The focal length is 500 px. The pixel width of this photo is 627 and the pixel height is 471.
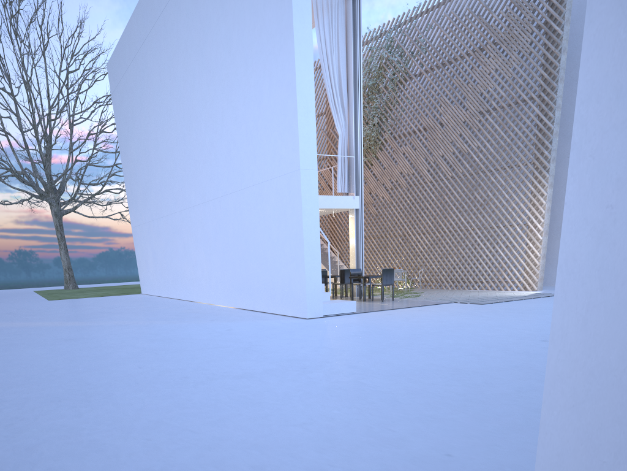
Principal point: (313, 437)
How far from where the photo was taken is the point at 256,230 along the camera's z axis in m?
5.81

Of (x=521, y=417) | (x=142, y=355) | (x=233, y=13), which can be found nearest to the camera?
(x=521, y=417)

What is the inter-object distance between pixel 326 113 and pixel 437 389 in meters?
9.66

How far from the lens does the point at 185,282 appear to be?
8481 mm

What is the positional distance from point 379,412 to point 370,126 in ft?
29.0

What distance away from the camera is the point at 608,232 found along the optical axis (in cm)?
59

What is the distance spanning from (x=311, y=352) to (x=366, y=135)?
754 cm

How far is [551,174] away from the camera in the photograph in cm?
682

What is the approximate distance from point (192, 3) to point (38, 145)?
9775 mm

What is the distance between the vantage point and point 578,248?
24.8 inches

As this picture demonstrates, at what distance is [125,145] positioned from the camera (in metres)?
10.0

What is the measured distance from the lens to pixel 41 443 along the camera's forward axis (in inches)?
73.2

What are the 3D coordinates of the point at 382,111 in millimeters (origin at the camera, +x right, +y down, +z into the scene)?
(1192, -5590, 8640)

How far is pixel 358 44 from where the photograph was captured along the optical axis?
21.7 ft

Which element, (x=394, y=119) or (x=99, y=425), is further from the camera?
(x=394, y=119)

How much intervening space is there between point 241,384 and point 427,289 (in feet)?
22.3

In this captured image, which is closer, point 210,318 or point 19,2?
point 210,318

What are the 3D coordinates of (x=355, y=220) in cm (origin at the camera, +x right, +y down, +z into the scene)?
(61, -319, 738)

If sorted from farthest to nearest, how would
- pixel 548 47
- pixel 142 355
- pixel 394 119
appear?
pixel 394 119
pixel 548 47
pixel 142 355

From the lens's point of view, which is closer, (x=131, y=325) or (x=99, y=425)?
(x=99, y=425)

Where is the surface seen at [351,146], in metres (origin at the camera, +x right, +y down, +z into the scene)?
(0.53, -4.05, 7.01)

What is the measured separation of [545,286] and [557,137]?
2118 millimetres

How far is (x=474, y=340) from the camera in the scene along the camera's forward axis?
11.7ft
